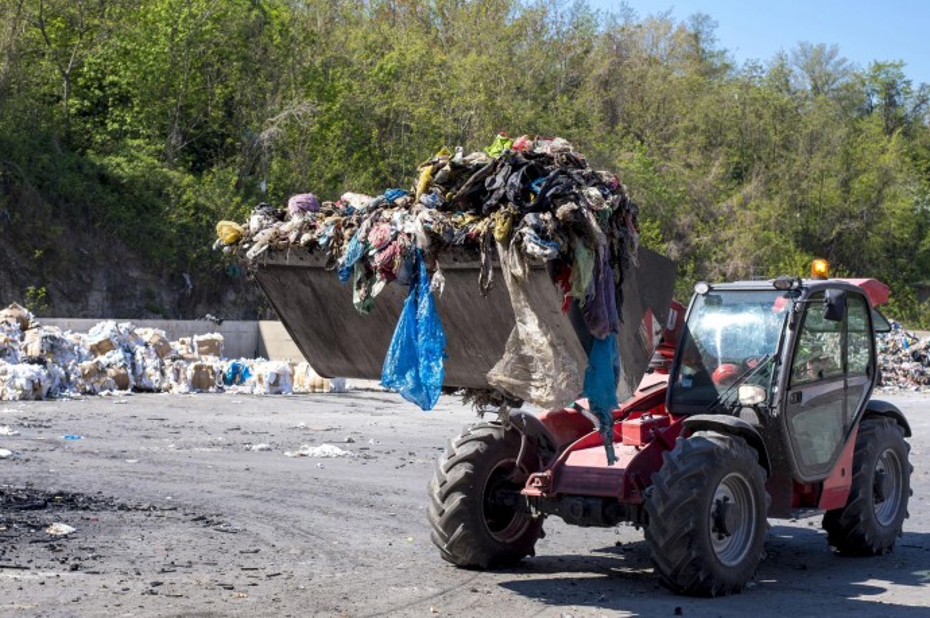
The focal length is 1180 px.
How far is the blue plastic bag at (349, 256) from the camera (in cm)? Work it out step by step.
Opposite edges: (361, 237), (340, 281)
Real size ~ 29.0 cm
Size in pixels = sqrt((361 - 340)**2 + (281 - 237)**2) = 49 px
Depth = focal length * real size / size in pixels = 1180 * 29.0 / 49 = 698.4 cm
